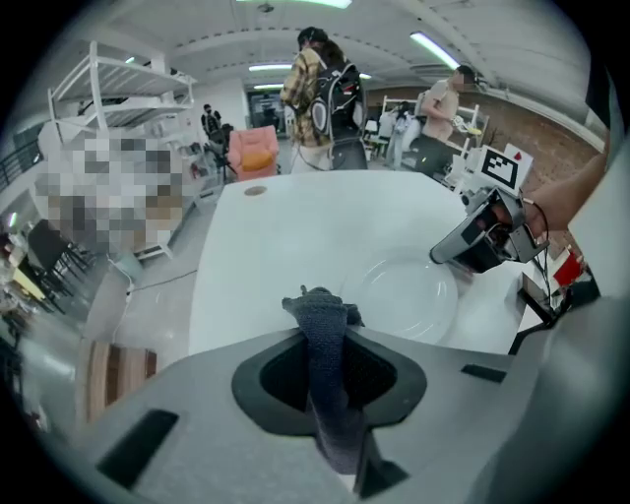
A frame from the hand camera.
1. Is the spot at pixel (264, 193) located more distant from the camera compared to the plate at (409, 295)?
Yes
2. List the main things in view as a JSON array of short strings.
["white table", "clear round plate", "dark grey cloth", "pink armchair", "black backpack", "white shelving rack", "black-and-white square marker", "people"]
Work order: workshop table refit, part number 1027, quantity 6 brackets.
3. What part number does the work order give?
The part number on the work order is 1027.
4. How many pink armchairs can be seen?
There is one pink armchair in view.
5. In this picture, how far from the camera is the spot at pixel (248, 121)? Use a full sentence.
The spot at pixel (248, 121) has a depth from the camera of 191.1 inches.
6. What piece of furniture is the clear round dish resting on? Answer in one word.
Table
